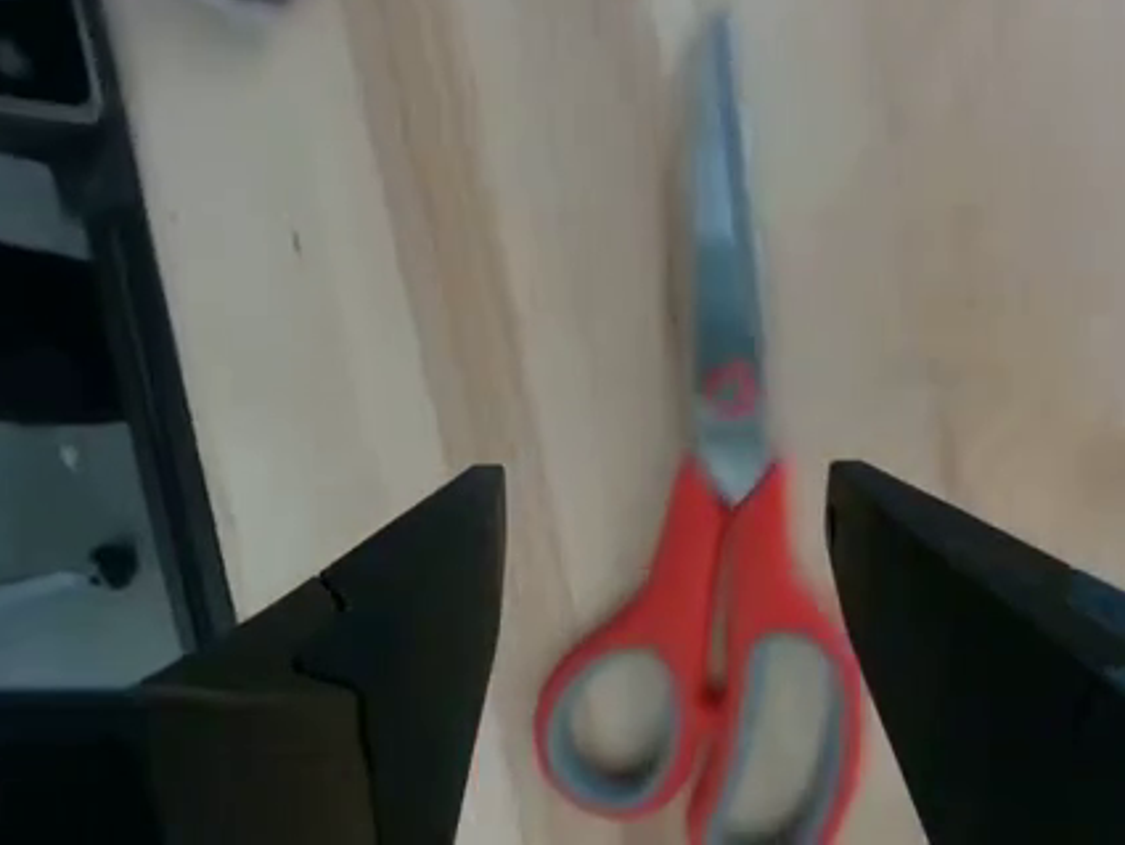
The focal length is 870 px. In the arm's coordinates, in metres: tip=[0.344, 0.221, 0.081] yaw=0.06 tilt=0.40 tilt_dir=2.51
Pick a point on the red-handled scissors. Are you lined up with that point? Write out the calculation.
Red-handled scissors: pixel (718, 586)
Going straight down, the gripper lands at: (770, 406)
Error right in the image: about -0.011 m
Error up in the image: about -0.041 m
Image right, in the arm's axes = (cos(yaw), sin(yaw)) = (cos(0.06), sin(0.06)) = (0.998, 0.060)
Image up, in the arm's axes = (-sin(yaw), cos(yaw)) = (-0.060, 0.998)
Move = error right * image right + error up * image up = -0.011 * (0.998, 0.060) + (-0.041) * (-0.060, 0.998) = (-0.009, -0.042) m
New position = tip + move = (0.344, 0.221) + (-0.009, -0.042) = (0.335, 0.179) m
Distance to move = sqrt((-0.009)^2 + (-0.042)^2) = 0.043 m
Lined up (within 0.02 m)? 0.043 >= 0.02, so no
